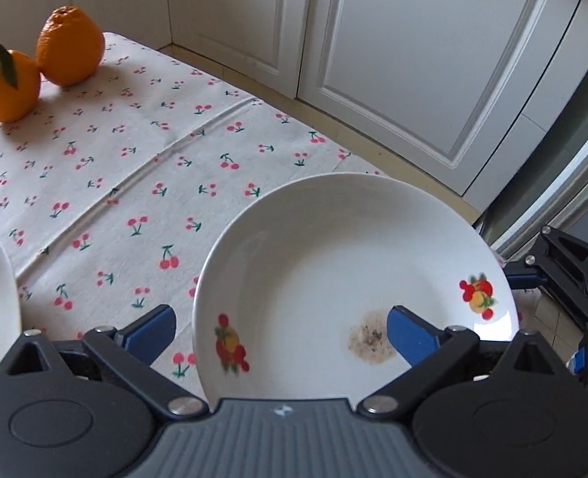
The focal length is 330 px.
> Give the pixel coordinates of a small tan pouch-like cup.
no small tan pouch-like cup in this image
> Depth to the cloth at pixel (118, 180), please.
212mm
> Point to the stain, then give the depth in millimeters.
(372, 342), 176mm
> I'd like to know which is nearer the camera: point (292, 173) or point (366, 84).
point (292, 173)
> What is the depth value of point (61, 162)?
214mm
